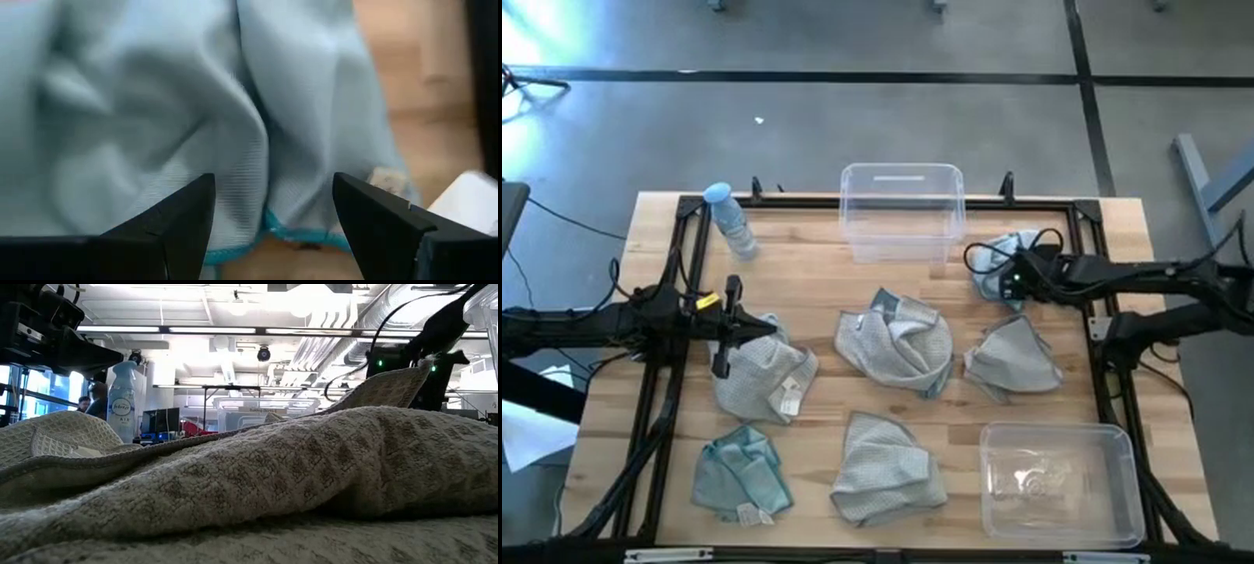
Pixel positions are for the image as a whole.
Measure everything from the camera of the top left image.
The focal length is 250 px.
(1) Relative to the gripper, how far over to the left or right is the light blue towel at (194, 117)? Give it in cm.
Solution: Left: 3.6 cm.
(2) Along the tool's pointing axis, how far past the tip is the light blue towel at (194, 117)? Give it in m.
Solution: About 0.009 m.
